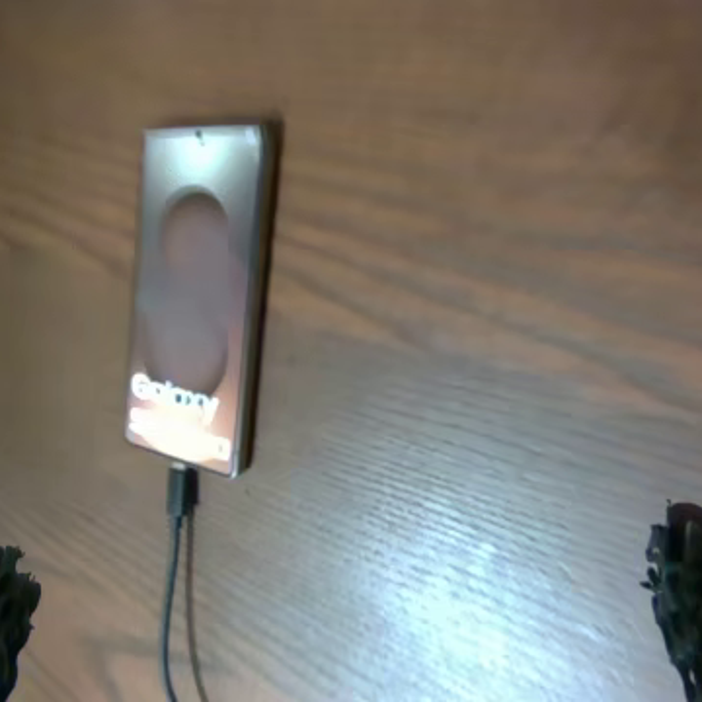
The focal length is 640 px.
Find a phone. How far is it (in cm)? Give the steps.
Location: (207, 192)
Opposite edges: (188, 463), (212, 127)
Span in pixels = √((212 − 188)² + (463 − 127)²) = 337 px
Real span ≈ 16.1 cm
Distance from the camera = focal length × real span / span in pixels = 640 × 16.1 / 337 = 30.6 cm
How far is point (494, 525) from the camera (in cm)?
24.5
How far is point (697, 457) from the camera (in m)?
0.21
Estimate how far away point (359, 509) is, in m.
0.27
